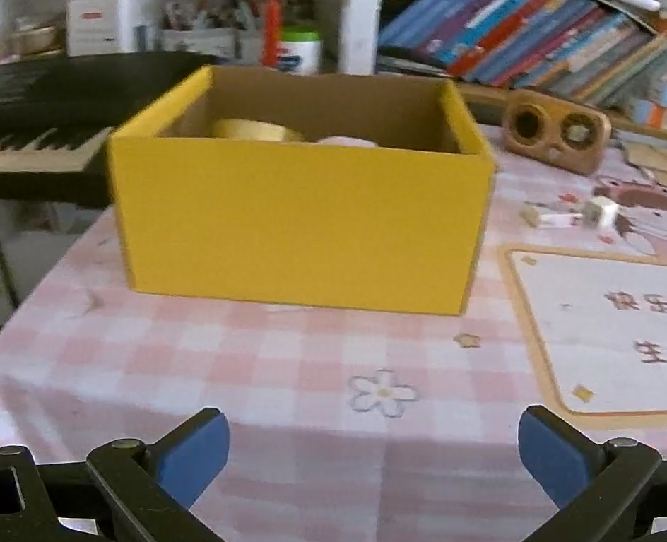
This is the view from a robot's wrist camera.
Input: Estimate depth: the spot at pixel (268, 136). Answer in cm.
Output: 42.6 cm from the camera.
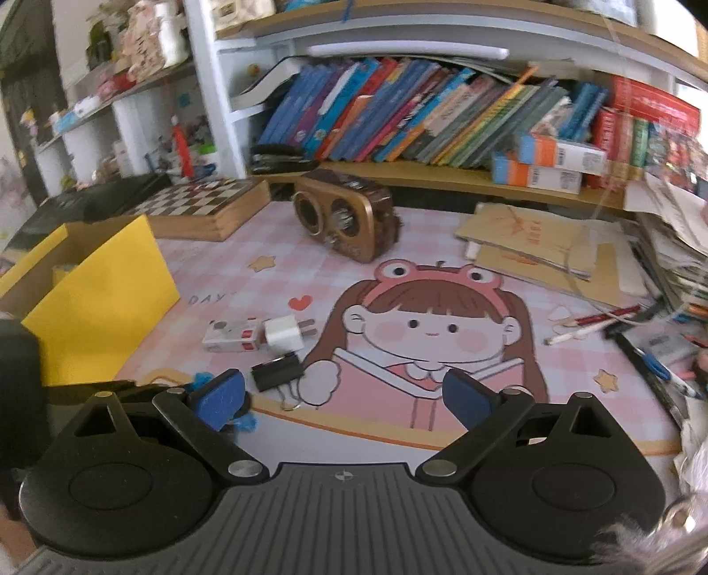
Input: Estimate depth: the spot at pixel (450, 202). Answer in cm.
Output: 48.6 cm from the camera.
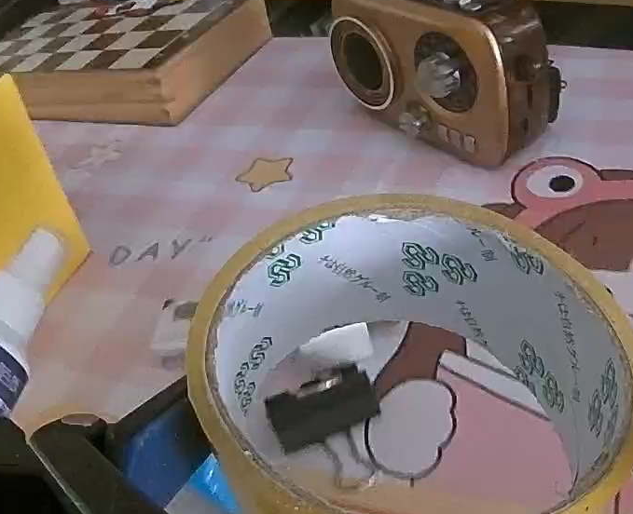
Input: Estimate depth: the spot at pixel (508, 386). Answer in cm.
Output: 25.6 cm from the camera.
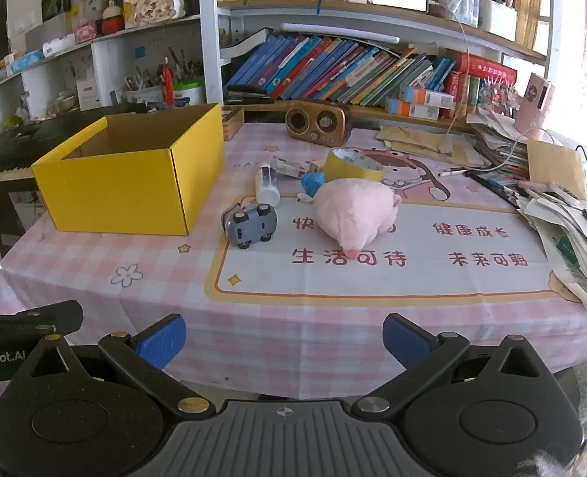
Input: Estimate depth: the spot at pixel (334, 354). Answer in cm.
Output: 29.2 cm from the camera.
